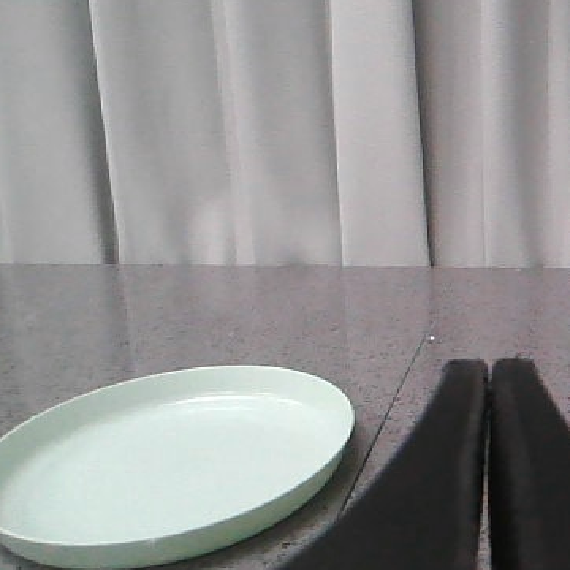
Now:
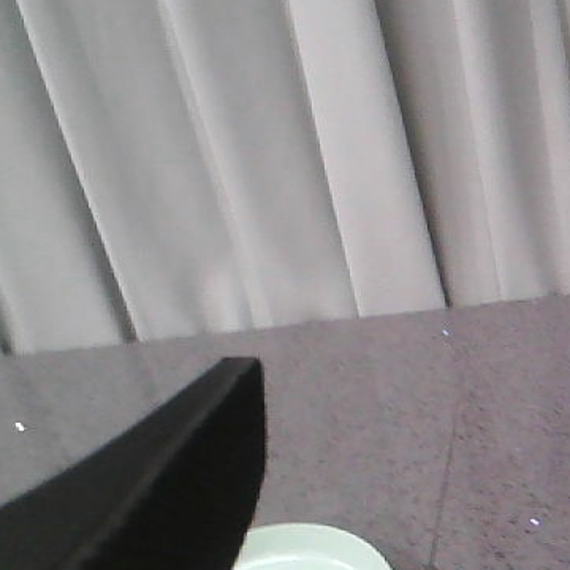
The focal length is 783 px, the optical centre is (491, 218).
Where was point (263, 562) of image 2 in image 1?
[212, 402]
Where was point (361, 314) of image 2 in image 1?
[345, 263]
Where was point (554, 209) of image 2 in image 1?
[549, 181]
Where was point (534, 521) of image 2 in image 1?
hidden
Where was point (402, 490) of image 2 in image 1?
[363, 371]
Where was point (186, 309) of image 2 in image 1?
[173, 239]
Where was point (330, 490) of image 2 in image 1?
[290, 366]
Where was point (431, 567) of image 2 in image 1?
[386, 417]
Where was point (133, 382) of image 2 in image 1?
[108, 288]
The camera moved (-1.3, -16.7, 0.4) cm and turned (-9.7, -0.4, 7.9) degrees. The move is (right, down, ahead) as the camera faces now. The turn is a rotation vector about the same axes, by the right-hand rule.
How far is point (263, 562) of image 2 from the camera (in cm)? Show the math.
Same point in image 1: (212, 402)
Lens distortion: small
Corrected for the turn = (212, 402) rotated by (9.7, 0.4, -7.9) degrees = (244, 301)
Parallax in y = 301 - 562 = -261 px
Pixels from centre = 301 - 218 = 83 px
Depth = (focal length × move down - pixels from centre × move ahead) / parallax = (783 × (-16.7) - 83 × 0.4) / (-261) = (-13076.1 - 33.2) / (-261) = -13109.3 / (-261) = 50.2 cm
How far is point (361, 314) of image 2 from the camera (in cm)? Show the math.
Same point in image 1: (345, 263)
Lens distortion: small
Corrected for the turn = (345, 263) rotated by (9.7, 0.4, -7.9) degrees = (349, 150)
Parallax in y = 150 - 314 = -164 px
Pixels from centre = 150 - 218 = -68 px
Depth = (focal length × move down - pixels from centre × move ahead) / parallax = (783 × (-16.7) - (-68) × 0.4) / (-164) = (-13076.1 - (-27.2)) / (-164) = -13048.9 / (-164) = 79.6 cm
